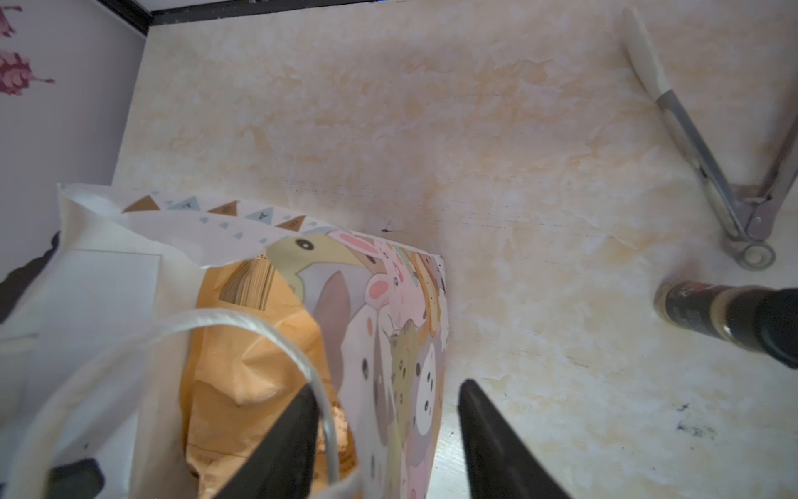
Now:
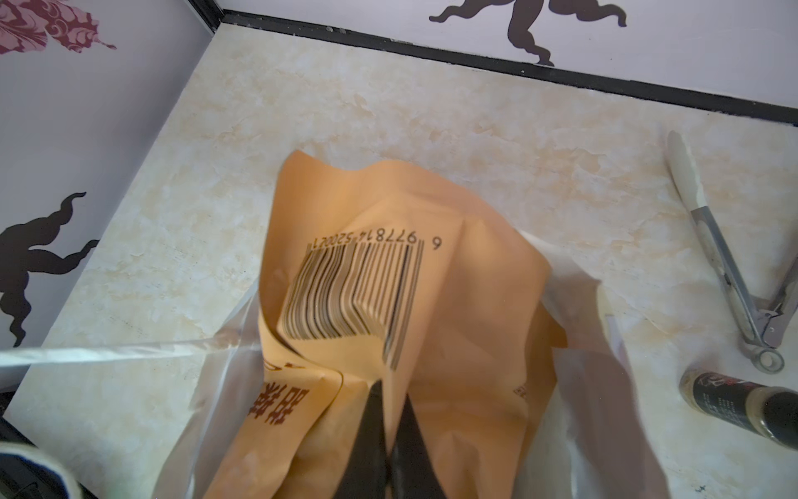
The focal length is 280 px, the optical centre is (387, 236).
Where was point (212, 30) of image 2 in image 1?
[144, 35]
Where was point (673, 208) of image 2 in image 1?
[636, 103]
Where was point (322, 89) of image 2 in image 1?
[251, 68]
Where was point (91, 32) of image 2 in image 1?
[25, 71]
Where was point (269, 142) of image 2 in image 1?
[212, 138]
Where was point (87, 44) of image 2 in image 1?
[25, 84]
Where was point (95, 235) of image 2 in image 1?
hidden
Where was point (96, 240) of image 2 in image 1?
hidden
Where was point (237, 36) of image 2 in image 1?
[167, 35]
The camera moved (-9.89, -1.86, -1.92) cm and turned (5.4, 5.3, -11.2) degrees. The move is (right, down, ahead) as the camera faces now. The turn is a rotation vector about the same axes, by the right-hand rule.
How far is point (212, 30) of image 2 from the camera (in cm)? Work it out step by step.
Same point in image 1: (144, 35)
Lens distortion: small, but non-square pixels can throw off triangulation
Depth ≈ 58.3 cm
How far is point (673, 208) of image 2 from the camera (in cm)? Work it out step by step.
Same point in image 1: (636, 103)
Lens distortion: small
Corrected for the turn = (636, 103) rotated by (-5.4, -5.3, 11.2) degrees = (603, 185)
Parallax in x = 603 - 673 = -70 px
Pixels from centre = 603 - 387 = 216 px
Depth = (focal length * move right - pixels from centre * move ahead) / parallax = (280 * (-9.89) - 216 * (-1.92)) / (-70) = (-2769.2 - (-414.72)) / (-70) = -2354.48 / (-70) = 33.6 cm
